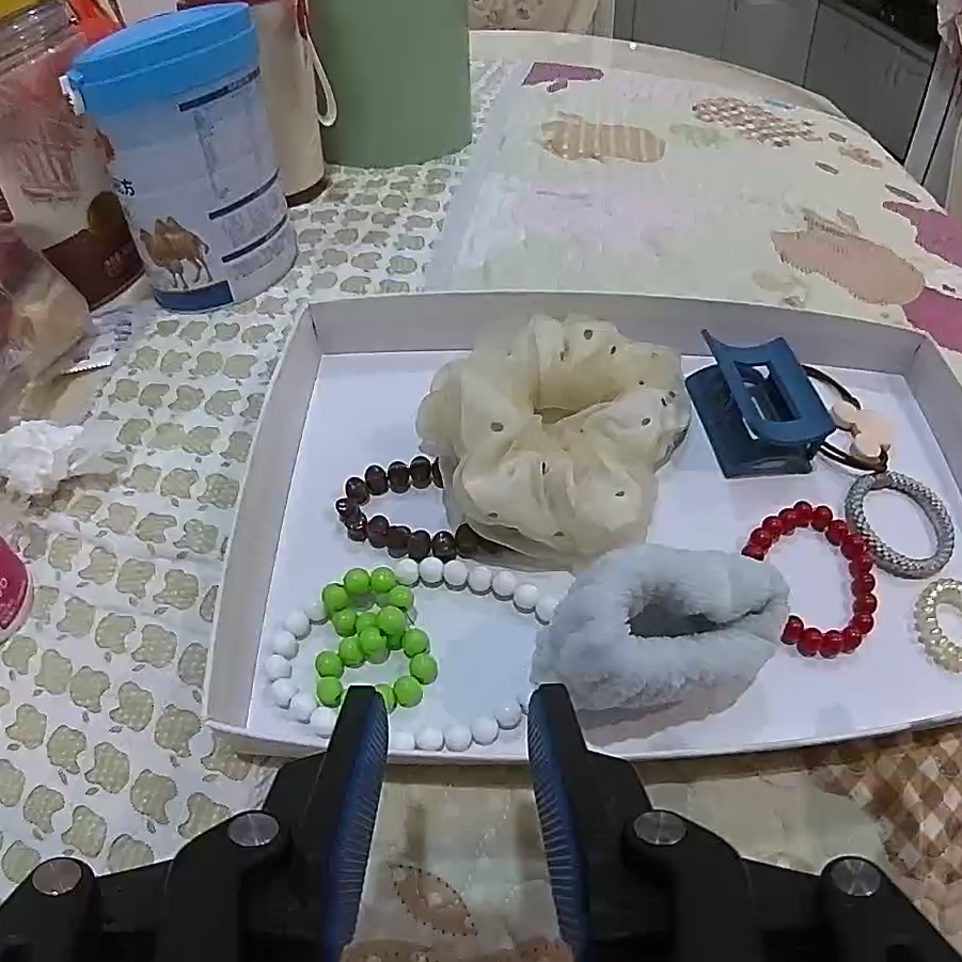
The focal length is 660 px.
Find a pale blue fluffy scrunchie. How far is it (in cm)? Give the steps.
Location: (651, 627)
Endpoints: (659, 547), (659, 706)
Size in pixels = 706 - 547 = 159 px
True size ≈ 4.7 cm
Depth = focal length × true size / size in pixels = 660 × 4.7 / 159 = 19.5 cm
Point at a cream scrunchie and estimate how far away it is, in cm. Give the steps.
Location: (551, 429)
Endpoints: (433, 385), (653, 473)
Size in pixels = √((653 - 433)² + (473 - 385)²) = 237 px
True size ≈ 9.0 cm
Depth = focal length × true size / size in pixels = 660 × 9.0 / 237 = 25.1 cm
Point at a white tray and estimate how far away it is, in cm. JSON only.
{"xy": [355, 371], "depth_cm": 31.4}
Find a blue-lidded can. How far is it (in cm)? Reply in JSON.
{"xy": [171, 92], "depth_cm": 24.5}
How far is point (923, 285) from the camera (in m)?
0.368
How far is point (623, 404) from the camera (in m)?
0.250
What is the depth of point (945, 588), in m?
0.227
